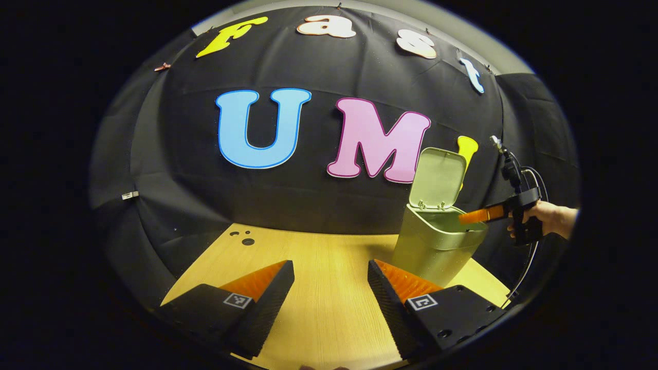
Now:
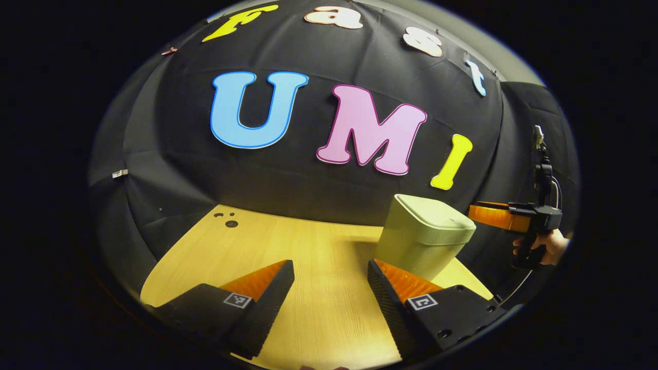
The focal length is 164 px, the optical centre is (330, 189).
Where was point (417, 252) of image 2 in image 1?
[432, 258]
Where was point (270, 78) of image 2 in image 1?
[273, 96]
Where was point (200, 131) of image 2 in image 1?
[209, 153]
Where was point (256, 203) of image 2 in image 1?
[271, 220]
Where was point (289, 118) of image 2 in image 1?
[296, 136]
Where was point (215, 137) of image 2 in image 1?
[225, 159]
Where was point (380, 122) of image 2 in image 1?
[386, 133]
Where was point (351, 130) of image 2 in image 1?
[359, 144]
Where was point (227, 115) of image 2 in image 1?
[235, 136]
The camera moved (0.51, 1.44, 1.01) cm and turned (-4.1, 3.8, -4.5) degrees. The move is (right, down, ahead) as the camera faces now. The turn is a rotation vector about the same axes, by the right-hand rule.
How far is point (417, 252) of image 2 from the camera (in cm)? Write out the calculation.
Match in image 1: (432, 258)
Lens distortion: too large to triangulate
Estimated depth ~ 28.8 cm
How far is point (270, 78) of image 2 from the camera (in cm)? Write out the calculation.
Match in image 1: (273, 96)
Lens distortion: too large to triangulate
Estimated depth ~ 35.1 cm
